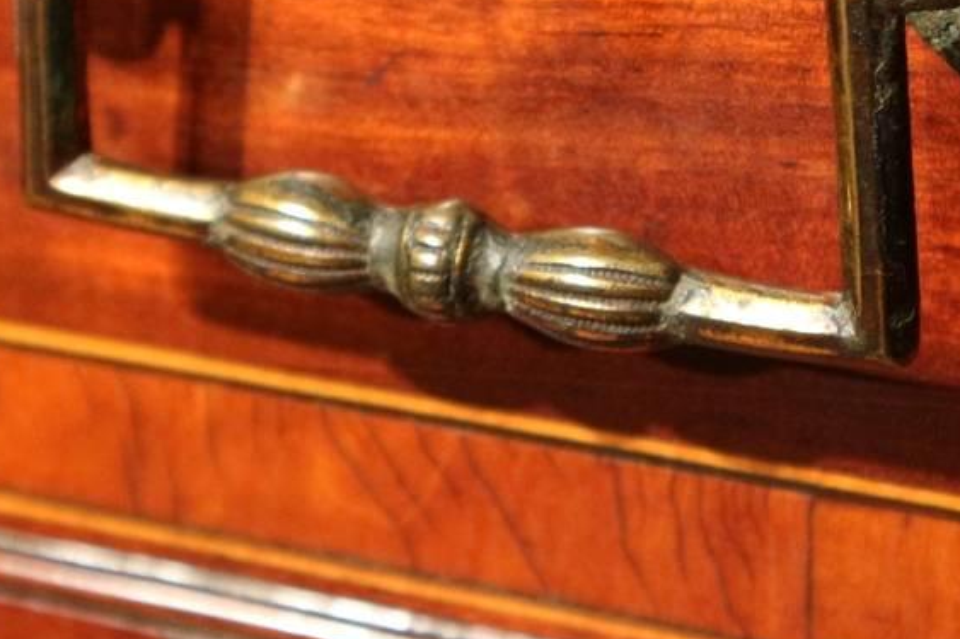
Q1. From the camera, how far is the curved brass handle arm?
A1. Around 292 millimeters.

